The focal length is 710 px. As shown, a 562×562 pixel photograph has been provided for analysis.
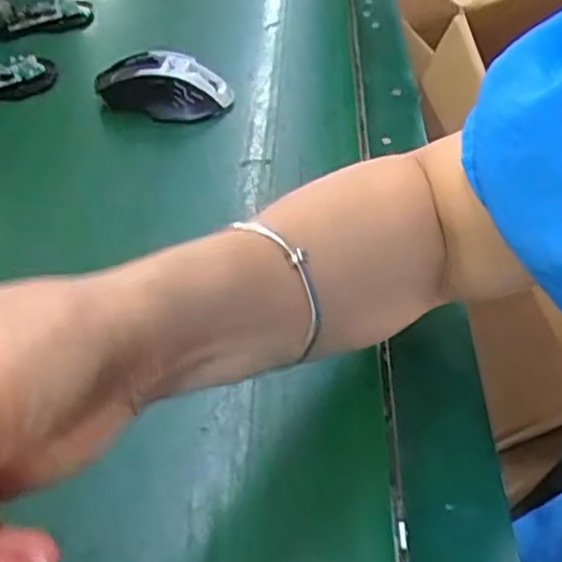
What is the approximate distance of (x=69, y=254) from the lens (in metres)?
0.626

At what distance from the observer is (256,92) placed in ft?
2.053

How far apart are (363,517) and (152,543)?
0.100m

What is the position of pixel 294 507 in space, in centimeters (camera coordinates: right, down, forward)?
(0.7, 10.8, 33.7)

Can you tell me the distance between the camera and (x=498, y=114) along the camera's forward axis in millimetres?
279

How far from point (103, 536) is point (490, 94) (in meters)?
0.249

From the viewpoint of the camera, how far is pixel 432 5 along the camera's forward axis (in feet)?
4.236

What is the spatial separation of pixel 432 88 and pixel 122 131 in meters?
0.297

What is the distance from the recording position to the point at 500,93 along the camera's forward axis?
283mm

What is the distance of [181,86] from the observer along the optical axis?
22.82 inches

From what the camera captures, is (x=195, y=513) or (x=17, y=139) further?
(x=17, y=139)

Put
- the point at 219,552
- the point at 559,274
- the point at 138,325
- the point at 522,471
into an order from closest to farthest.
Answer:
1. the point at 138,325
2. the point at 559,274
3. the point at 219,552
4. the point at 522,471

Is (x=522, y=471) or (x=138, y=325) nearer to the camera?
(x=138, y=325)

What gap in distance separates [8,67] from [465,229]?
1.545 ft

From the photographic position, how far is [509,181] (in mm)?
277

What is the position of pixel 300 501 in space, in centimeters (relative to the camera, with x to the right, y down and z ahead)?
(0.9, 10.6, 33.9)

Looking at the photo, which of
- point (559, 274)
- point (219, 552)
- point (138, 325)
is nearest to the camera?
point (138, 325)

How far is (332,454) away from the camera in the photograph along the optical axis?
0.355 meters

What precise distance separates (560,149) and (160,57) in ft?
1.361

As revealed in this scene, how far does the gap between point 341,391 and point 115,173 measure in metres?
0.320

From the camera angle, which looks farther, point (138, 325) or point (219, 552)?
point (219, 552)

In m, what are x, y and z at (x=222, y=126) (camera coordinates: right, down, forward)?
(-0.048, -0.127, 0.585)

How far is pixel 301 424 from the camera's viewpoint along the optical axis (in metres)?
0.364
